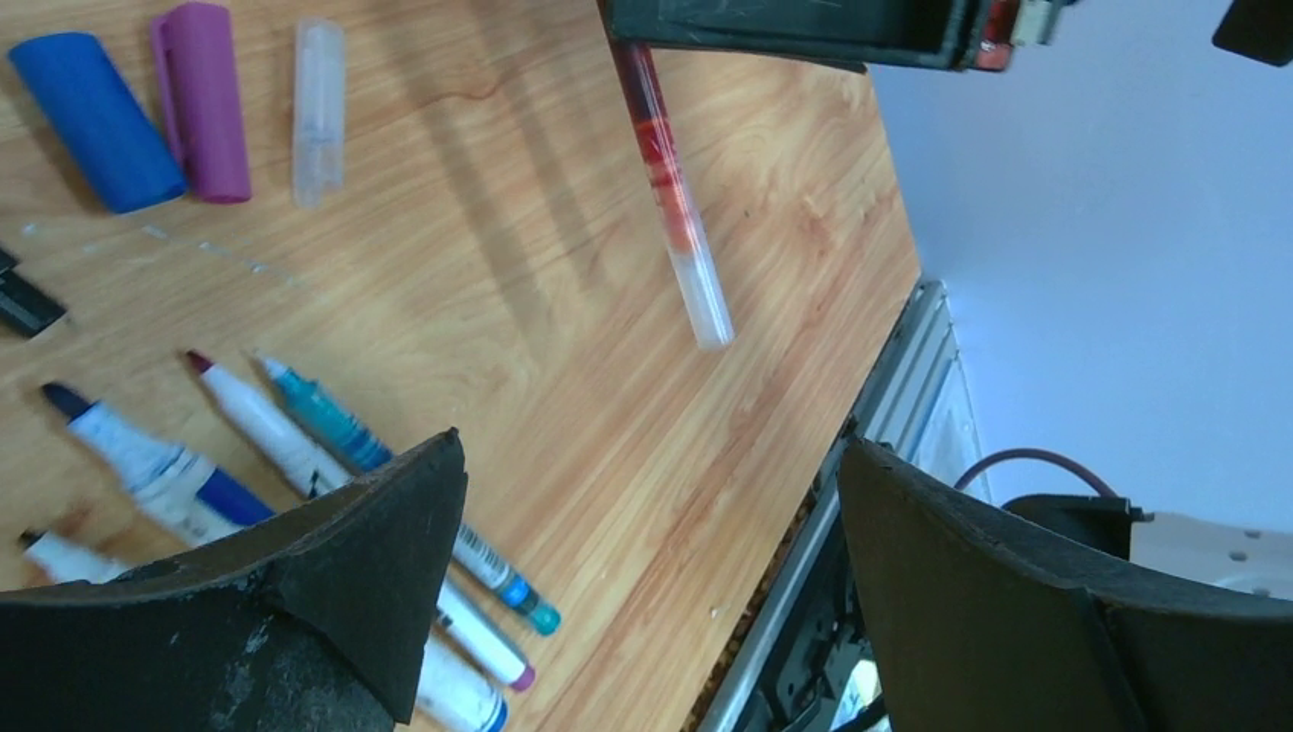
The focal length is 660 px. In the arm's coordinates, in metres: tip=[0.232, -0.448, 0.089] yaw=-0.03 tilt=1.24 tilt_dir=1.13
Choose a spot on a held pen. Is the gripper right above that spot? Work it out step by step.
Held pen: pixel (671, 199)
Going straight down, the gripper lands at: (459, 454)
Error right in the picture ≈ 0.012 m
Error up in the picture ≈ 0.065 m
Picture right, in the arm's axes = (cos(yaw), sin(yaw)) = (cos(-0.03), sin(-0.03)) = (1.000, -0.030)
Picture up, in the arm's axes = (-sin(yaw), cos(yaw)) = (0.030, 1.000)
Move = error right × picture right + error up × picture up = 0.012 × (1.000, -0.030) + 0.065 × (0.030, 1.000) = (0.014, 0.065) m
New position = tip + move = (0.232, -0.448) + (0.014, 0.065) = (0.246, -0.383) m
Distance to move = √(0.014² + 0.065²) = 0.066 m
Lined up (within 0.02 m)? 0.066 ≥ 0.02, so no
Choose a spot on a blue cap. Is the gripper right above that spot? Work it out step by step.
Blue cap: pixel (92, 122)
Going straight down, the gripper lands at: (459, 454)
Error right in the picture ≈ -0.096 m
Error up in the picture ≈ 0.059 m
Picture right, in the arm's axes = (cos(yaw), sin(yaw)) = (cos(-0.03), sin(-0.03)) = (1.000, -0.030)
Picture up, in the arm's axes = (-sin(yaw), cos(yaw)) = (0.030, 1.000)
Move = error right × picture right + error up × picture up = -0.096 × (1.000, -0.030) + 0.059 × (0.030, 1.000) = (-0.094, 0.062) m
New position = tip + move = (0.232, -0.448) + (-0.094, 0.062) = (0.138, -0.386) m
Distance to move = √((-0.094)² + 0.062²) = 0.113 m
Lined up (within 0.02 m)? 0.113 ≥ 0.02, so no
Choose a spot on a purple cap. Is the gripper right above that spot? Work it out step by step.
Purple cap: pixel (200, 99)
Going straight down, the gripper lands at: (459, 454)
Error right in the picture ≈ -0.079 m
Error up in the picture ≈ 0.073 m
Picture right, in the arm's axes = (cos(yaw), sin(yaw)) = (cos(-0.03), sin(-0.03)) = (1.000, -0.030)
Picture up, in the arm's axes = (-sin(yaw), cos(yaw)) = (0.030, 1.000)
Move = error right × picture right + error up × picture up = -0.079 × (1.000, -0.030) + 0.073 × (0.030, 1.000) = (-0.077, 0.075) m
New position = tip + move = (0.232, -0.448) + (-0.077, 0.075) = (0.155, -0.373) m
Distance to move = √((-0.077)² + 0.075²) = 0.107 m
Lined up (within 0.02 m)? 0.107 ≥ 0.02, so no
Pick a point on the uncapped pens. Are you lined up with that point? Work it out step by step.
Uncapped pens: pixel (269, 423)
Going straight down, the gripper lands at: (459, 454)
Error right in the picture ≈ -0.056 m
Error up in the picture ≈ 0.005 m
Picture right, in the arm's axes = (cos(yaw), sin(yaw)) = (cos(-0.03), sin(-0.03)) = (1.000, -0.030)
Picture up, in the arm's axes = (-sin(yaw), cos(yaw)) = (0.030, 1.000)
Move = error right × picture right + error up × picture up = -0.056 × (1.000, -0.030) + 0.005 × (0.030, 1.000) = (-0.056, 0.007) m
New position = tip + move = (0.232, -0.448) + (-0.056, 0.007) = (0.176, -0.441) m
Distance to move = √((-0.056)² + 0.007²) = 0.056 m
Lined up (within 0.02 m)? 0.056 ≥ 0.02, so no
